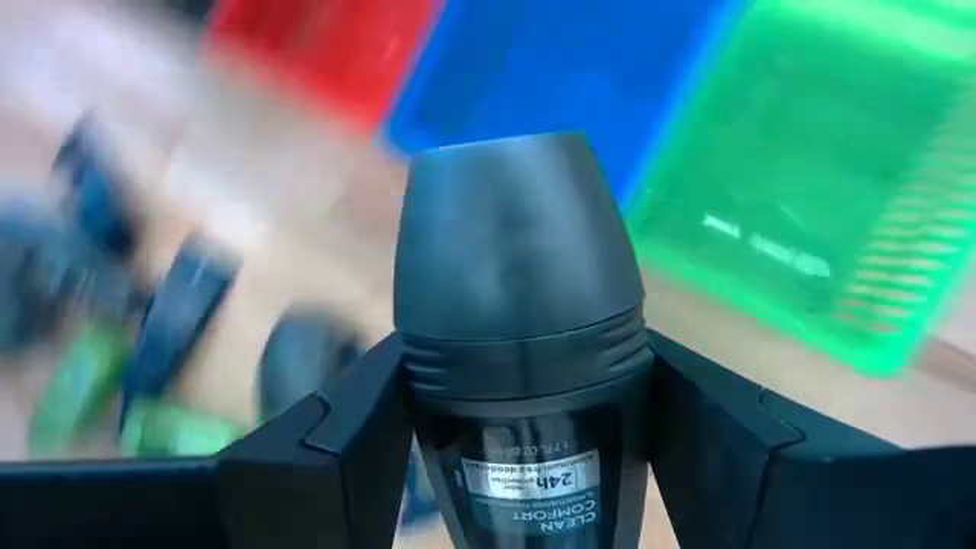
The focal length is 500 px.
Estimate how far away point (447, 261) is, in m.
0.083
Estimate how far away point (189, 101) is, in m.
0.330
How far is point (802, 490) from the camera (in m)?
0.055
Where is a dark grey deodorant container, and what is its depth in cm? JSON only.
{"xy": [519, 330], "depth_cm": 7.9}
